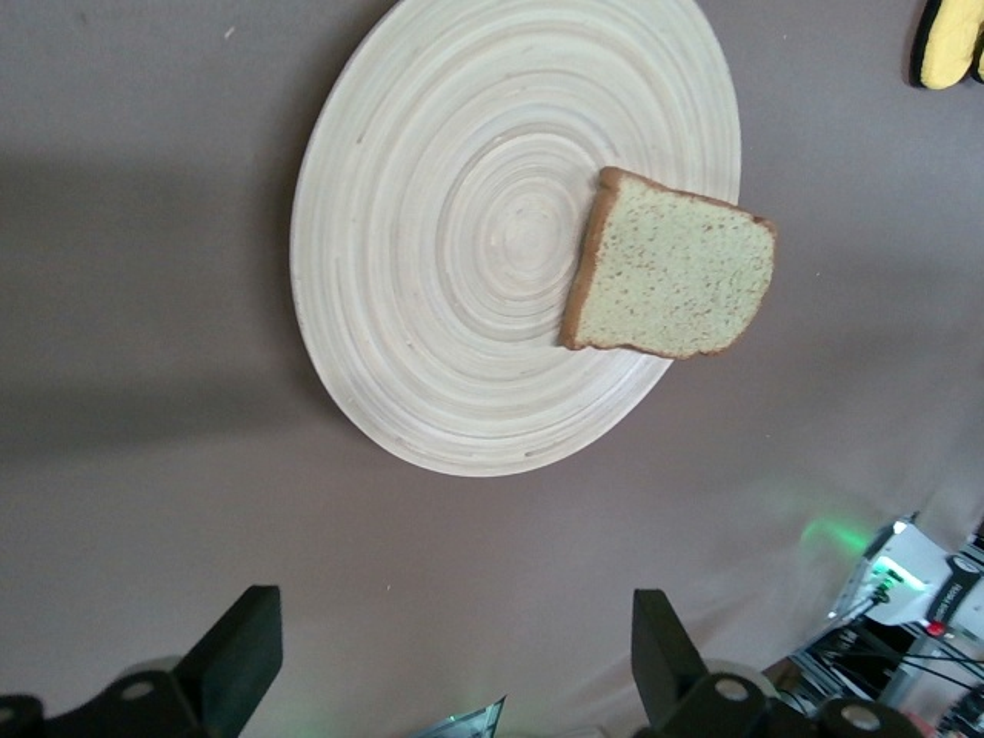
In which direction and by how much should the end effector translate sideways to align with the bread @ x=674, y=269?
Right: 12.6 cm
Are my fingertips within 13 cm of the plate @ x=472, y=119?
No
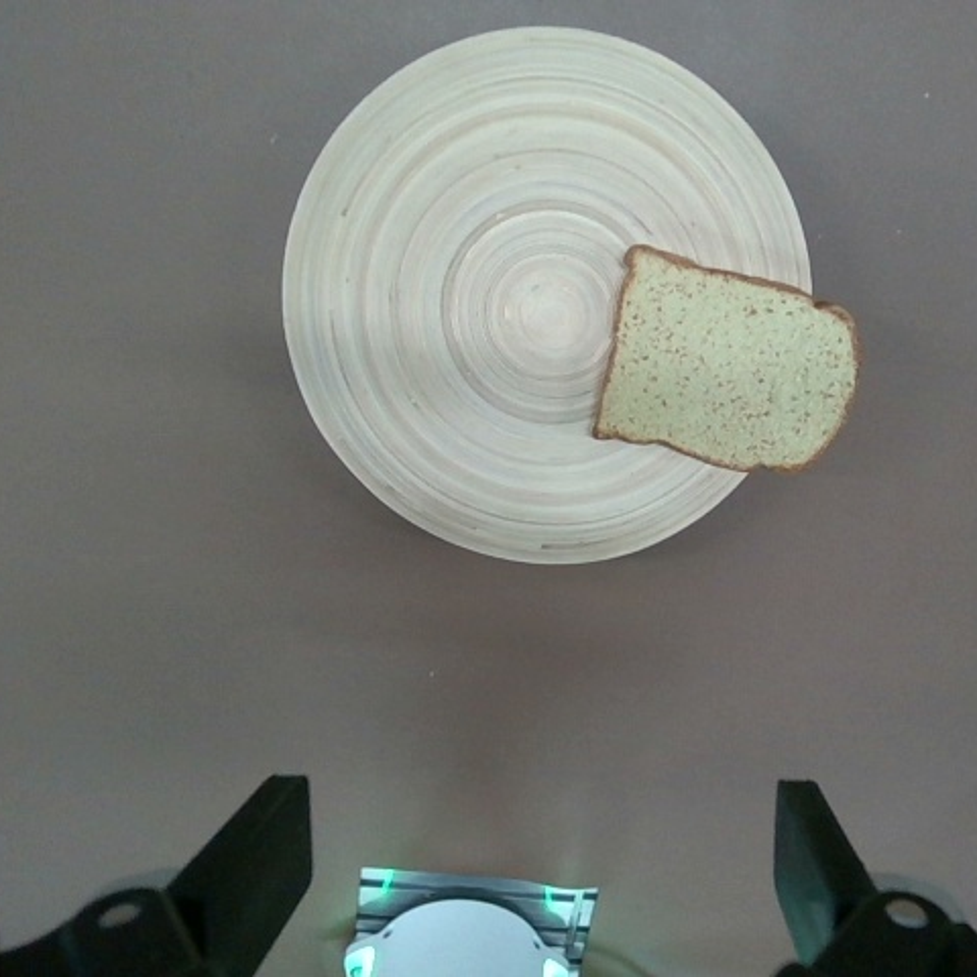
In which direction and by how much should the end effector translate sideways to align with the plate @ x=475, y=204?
Left: 6.0 cm
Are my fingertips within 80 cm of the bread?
Yes
